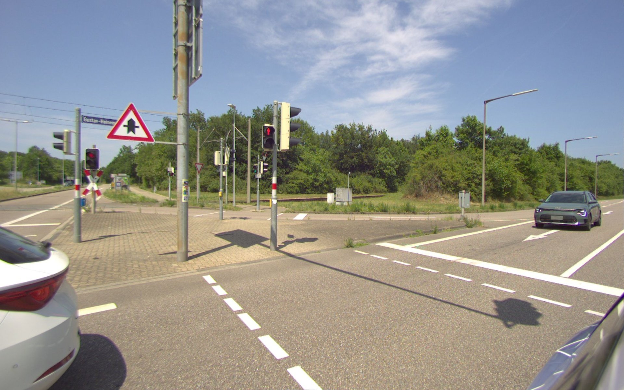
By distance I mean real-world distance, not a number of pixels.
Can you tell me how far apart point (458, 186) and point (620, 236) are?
23134 mm

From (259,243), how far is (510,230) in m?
9.67

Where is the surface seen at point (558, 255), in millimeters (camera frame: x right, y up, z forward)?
(5815, -1434, 7475)

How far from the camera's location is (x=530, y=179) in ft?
136

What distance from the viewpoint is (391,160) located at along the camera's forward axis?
6210cm

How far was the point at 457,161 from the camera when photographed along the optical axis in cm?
3415

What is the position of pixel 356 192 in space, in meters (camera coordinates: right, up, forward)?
(8.16, -0.13, 53.81)

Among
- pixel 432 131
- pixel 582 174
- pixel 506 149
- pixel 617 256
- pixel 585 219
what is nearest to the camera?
pixel 617 256

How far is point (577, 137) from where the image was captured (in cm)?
4486

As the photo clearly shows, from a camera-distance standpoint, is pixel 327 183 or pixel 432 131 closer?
pixel 432 131

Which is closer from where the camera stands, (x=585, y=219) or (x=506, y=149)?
(x=585, y=219)

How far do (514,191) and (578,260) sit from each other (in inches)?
1413

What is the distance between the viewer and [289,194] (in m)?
44.0

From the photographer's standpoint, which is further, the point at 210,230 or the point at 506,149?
the point at 506,149

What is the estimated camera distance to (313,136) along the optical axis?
205 ft

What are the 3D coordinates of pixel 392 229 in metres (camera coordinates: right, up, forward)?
(3.06, -1.33, 11.65)

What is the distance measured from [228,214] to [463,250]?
13180mm

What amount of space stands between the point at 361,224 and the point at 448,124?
33725 mm

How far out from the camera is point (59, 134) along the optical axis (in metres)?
8.32

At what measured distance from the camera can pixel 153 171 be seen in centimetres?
4905

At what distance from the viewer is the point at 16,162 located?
32.2 meters

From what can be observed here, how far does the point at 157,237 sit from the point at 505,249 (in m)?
9.52

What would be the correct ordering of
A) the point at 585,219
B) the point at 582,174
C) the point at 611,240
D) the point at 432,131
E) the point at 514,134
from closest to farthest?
the point at 611,240 → the point at 585,219 → the point at 432,131 → the point at 514,134 → the point at 582,174
